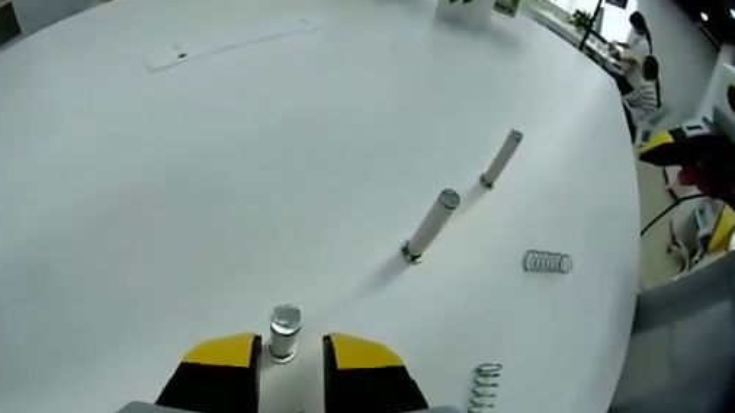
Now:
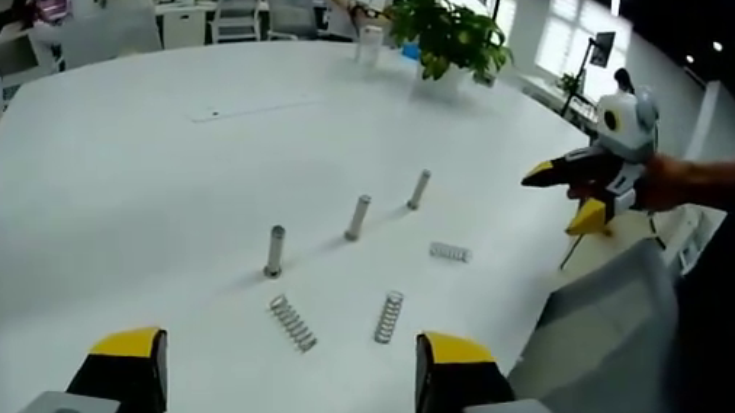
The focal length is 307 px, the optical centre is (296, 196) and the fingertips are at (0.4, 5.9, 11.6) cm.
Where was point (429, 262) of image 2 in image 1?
[524, 281]
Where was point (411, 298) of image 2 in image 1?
[509, 358]
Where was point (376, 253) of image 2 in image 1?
[453, 272]
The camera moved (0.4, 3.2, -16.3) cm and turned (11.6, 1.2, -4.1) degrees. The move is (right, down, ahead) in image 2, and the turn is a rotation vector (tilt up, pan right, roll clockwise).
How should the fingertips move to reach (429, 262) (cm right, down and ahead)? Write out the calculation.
Same point in image 1: (524, 281)
Lens distortion: too large to triangulate
Depth by eye ≈ 31.9 cm
Right of the camera ≈ 15.0 cm
Down from the camera ≈ 7.5 cm
From the fingertips = (right, down, depth) − fingertips = (15.0, 7.5, 31.9) − (0.4, 5.9, 11.6) = (14.6, 1.6, 20.3) cm
Is that point where the fingertips would close? no
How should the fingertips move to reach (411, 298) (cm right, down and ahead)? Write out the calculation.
Same point in image 1: (509, 358)
Lens distortion: too large to triangulate
Depth by eye ≈ 27.8 cm
Right of the camera ≈ 11.4 cm
Down from the camera ≈ 10.2 cm
From the fingertips = (right, down, depth) − fingertips = (11.4, 10.2, 27.8) − (0.4, 5.9, 11.6) = (11.0, 4.3, 16.2) cm
Is that point where the fingertips would close? no
